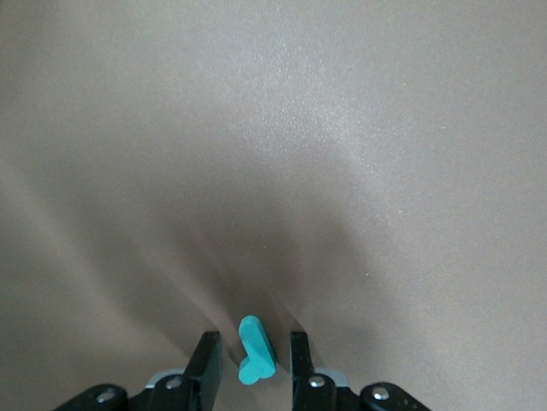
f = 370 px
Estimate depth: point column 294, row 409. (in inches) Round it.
I'd estimate 4 inches.
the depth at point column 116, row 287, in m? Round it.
Maybe 0.15 metres.
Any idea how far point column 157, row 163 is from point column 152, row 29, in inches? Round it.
My estimate is 2 inches.
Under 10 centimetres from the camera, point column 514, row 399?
no
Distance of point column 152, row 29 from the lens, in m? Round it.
Looks like 0.14 metres.
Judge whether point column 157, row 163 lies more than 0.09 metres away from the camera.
yes
